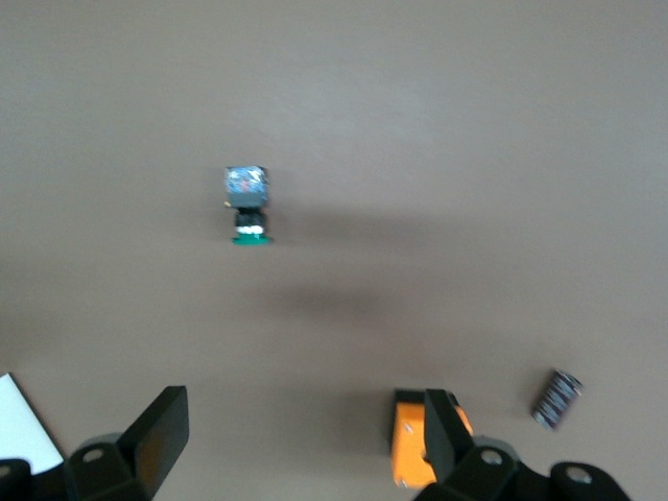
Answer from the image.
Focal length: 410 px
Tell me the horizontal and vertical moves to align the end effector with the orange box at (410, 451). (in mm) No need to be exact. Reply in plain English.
Move the gripper 91 mm right and 179 mm down.
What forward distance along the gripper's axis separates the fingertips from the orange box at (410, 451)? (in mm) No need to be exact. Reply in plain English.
239 mm.
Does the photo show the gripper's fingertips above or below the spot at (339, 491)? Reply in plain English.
In the photo, the gripper's fingertips are above the spot at (339, 491).
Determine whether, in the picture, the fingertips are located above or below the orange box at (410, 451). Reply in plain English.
The fingertips appear above the orange box at (410, 451) in the picture.
